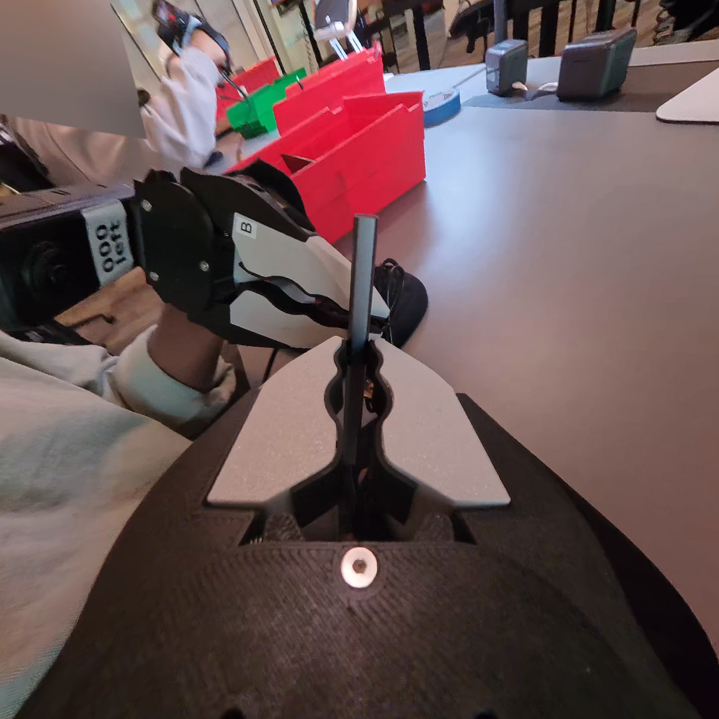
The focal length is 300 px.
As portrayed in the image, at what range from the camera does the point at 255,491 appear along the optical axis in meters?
0.066

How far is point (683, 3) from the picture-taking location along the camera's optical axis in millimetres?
1409

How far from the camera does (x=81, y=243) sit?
0.448 ft

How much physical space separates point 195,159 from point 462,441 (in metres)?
1.038

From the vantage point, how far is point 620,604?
0.162 feet

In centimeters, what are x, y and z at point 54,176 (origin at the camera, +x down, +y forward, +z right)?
(-45.4, 74.7, -75.4)

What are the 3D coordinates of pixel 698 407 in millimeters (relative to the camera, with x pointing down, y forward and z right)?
(27, 170, 191)

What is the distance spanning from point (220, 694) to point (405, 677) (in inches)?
0.92

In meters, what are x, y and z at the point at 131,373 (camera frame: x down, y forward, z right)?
(0.013, 0.291, -0.220)

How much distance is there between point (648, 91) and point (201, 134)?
3.055 ft

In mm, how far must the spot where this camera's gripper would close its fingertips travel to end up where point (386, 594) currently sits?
108

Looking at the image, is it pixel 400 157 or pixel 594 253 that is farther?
pixel 400 157

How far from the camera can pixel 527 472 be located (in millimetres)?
71

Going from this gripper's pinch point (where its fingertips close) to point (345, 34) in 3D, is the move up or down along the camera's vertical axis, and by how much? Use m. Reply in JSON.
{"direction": "up", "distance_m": 0.900}

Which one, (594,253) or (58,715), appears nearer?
(58,715)

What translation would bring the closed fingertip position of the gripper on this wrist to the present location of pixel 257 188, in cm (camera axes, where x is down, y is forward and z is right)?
(-8.0, 0.9, -5.2)

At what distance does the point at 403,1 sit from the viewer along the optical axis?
211.6cm

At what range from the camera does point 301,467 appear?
2.78 inches

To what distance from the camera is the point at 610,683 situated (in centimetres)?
3.9

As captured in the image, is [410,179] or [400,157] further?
[410,179]

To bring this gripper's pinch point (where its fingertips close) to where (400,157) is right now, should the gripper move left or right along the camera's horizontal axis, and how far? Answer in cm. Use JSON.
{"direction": "right", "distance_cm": 5.5}

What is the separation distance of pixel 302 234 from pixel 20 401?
25.6 cm

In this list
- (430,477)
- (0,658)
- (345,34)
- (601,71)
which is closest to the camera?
(430,477)

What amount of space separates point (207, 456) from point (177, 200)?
14.4 centimetres

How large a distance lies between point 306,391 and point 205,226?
11.9 centimetres

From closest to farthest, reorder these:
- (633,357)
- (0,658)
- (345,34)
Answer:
(0,658) < (633,357) < (345,34)

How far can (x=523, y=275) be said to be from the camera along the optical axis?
274 millimetres
